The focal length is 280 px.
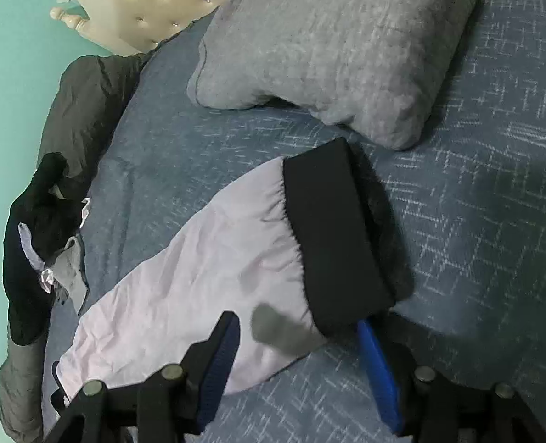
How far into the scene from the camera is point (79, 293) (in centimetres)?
56.2

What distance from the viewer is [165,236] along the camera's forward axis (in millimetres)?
306

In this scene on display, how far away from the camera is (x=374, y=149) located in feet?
0.507

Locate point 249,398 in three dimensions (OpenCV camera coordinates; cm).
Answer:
(-1.8, 11.3, 15.6)

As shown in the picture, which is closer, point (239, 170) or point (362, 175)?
point (362, 175)

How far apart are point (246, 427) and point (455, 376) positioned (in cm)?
13.4

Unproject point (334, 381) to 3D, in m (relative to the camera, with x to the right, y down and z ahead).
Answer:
(0.031, 0.082, 0.125)

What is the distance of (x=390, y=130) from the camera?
13.3cm

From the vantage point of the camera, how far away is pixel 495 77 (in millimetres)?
111

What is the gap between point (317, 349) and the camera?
13.8 centimetres

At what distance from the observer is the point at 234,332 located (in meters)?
0.110

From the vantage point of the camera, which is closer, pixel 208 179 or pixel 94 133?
pixel 208 179

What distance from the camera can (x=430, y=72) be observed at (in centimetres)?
11.8

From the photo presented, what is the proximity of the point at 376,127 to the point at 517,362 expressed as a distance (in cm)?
13.4

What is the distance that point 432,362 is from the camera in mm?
98

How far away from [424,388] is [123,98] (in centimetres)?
94.8

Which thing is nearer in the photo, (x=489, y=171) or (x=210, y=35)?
(x=489, y=171)

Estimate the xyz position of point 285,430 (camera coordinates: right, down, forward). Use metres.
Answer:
(0.005, 0.121, 0.131)

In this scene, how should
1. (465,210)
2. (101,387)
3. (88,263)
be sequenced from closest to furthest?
(101,387)
(465,210)
(88,263)

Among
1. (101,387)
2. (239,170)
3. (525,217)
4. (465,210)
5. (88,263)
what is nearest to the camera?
(101,387)

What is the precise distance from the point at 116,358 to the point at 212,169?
0.825 ft

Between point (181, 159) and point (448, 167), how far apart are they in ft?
1.026

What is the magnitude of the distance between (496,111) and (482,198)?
5.4 cm
